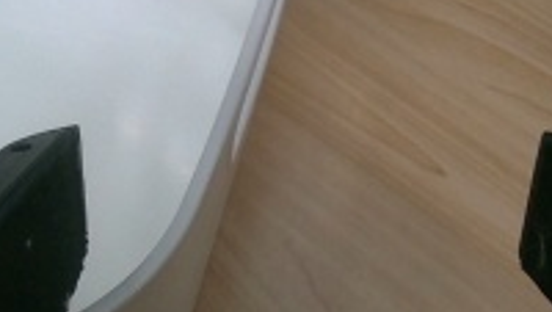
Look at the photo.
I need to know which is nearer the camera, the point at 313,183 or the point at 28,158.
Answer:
the point at 28,158
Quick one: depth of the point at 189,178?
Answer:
20 cm
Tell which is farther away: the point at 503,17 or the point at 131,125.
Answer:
the point at 503,17
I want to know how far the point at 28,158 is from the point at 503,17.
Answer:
23 cm
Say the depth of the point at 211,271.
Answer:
19 cm
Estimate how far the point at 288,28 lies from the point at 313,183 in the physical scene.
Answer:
7 cm
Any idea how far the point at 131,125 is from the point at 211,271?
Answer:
6 cm
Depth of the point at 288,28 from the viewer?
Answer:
24 cm
